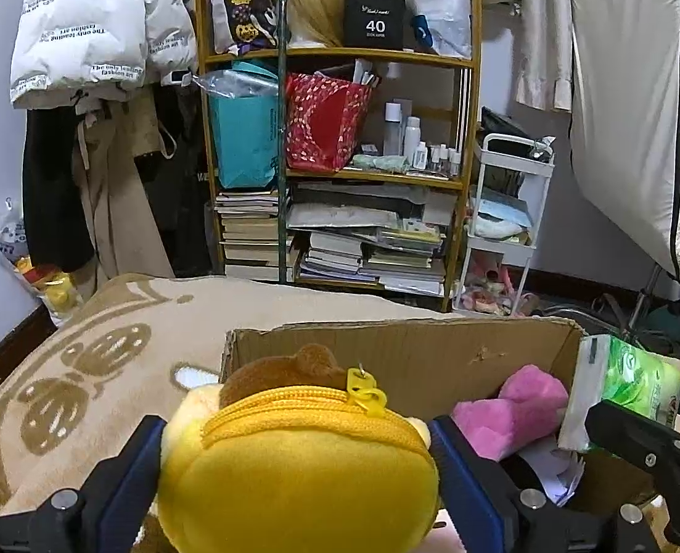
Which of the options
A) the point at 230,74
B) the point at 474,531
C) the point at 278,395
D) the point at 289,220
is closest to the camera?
the point at 474,531

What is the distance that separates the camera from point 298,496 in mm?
80

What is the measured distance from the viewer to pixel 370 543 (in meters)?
0.08

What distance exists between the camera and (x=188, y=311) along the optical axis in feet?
1.37

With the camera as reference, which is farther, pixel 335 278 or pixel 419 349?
pixel 335 278

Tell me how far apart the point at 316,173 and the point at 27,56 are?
742 mm

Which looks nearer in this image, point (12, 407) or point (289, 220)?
point (12, 407)

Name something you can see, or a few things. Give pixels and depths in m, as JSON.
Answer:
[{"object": "yellow plush pouch", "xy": [303, 497], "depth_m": 0.080}]

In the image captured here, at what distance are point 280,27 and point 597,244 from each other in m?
1.25

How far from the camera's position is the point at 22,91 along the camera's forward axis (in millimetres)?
460

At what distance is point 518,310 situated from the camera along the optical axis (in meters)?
1.15

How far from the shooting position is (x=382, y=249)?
109.2cm

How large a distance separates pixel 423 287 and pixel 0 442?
1027mm

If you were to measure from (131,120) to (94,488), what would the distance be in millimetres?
1025

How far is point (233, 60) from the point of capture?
81.9cm

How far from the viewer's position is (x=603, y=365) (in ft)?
0.44

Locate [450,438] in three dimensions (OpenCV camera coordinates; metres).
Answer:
(0.032, 0.044, 0.096)

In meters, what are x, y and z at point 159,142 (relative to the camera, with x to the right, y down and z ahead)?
(-0.491, -0.390, 0.935)
